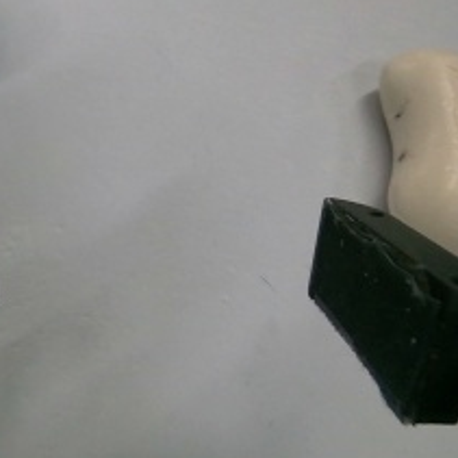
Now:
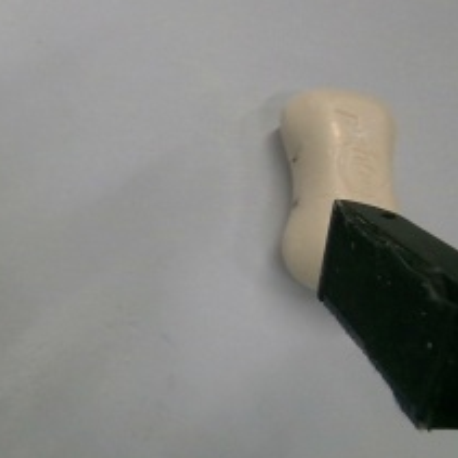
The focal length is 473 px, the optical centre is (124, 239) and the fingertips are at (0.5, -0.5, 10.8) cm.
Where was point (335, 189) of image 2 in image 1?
[455, 140]
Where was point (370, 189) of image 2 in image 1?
out of view
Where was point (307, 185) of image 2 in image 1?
[416, 138]
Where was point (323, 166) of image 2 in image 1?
[434, 120]
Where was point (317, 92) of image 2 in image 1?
[425, 50]
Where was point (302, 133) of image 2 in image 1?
[410, 88]
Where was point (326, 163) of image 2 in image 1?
[441, 116]
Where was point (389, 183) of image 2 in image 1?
out of view
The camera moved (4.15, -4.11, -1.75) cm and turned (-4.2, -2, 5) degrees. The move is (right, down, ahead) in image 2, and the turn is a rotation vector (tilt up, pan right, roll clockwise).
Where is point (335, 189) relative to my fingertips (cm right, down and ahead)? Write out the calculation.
Match in image 1: (455, 140)
Lens distortion: small
Without the rotation = (455, 140) rotated by (4.2, 2, -5) degrees = (476, 69)
Disparity in x = 476 - 335 = 141 px
Pixels from centre = 476 - 124 = 352 px
Depth = (focal length × move right - pixels from centre × move ahead) / disparity = (473 × 4.15 - 352 × (-1.75)) / 141 = (1962.95 - (-616)) / 141 = 2578.95 / 141 = 18.3 cm
Right of the camera = (x - centre x) × depth / focal length = (335 - 124) × 18.3 / 473 = 8.2 cm
Down from the camera = (y - centre y) × depth / focal length = (189 - 239) × 18.3 / 473 = -1.9 cm
From the fingertips = (right, down, depth) - fingertips = (8.2, -1.9, 18.3) - (0.5, -0.5, 10.8) = (7.7, -1.4, 7.5) cm
Between the fingers? no
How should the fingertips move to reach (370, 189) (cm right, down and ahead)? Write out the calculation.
Match in image 1: out of view, so can't triangulate
Depth by eye ≈ 18.3 cm
Right of the camera = (x - centre x) × depth / focal length = (370 - 124) × 18.3 / 473 = 9.5 cm
Down from the camera = (y - centre y) × depth / focal length = (189 - 239) × 18.3 / 473 = -1.9 cm
From the fingertips = (right, down, depth) - fingertips = (9.5, -1.9, 18.3) - (0.5, -0.5, 10.8) = (9.0, -1.4, 7.5) cm
Between the fingers? no
